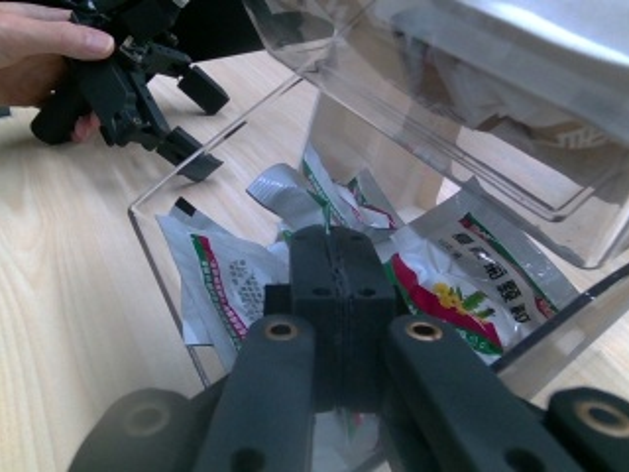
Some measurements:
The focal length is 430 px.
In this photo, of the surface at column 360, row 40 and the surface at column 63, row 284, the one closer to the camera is the surface at column 360, row 40.
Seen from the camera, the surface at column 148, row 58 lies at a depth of 0.308 m.
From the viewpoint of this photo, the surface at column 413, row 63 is 0.089 m away.
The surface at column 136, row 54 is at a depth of 0.280 m.
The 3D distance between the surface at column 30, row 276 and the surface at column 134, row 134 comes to 0.103 m.
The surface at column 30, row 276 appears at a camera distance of 0.232 m.
